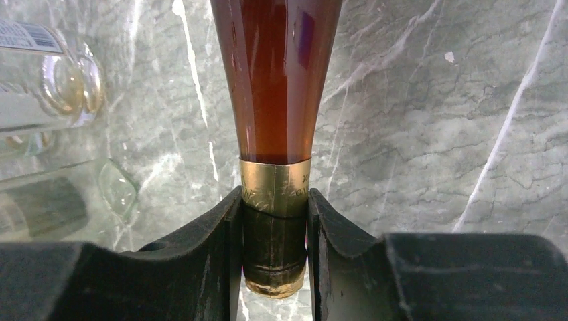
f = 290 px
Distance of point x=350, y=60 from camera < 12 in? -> yes
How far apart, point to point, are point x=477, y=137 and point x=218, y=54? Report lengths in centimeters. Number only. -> 16.4
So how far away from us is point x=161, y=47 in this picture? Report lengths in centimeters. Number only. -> 21.9
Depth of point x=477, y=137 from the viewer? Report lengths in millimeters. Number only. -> 145
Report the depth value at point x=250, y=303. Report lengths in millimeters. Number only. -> 240
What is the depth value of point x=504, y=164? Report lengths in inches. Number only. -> 5.6
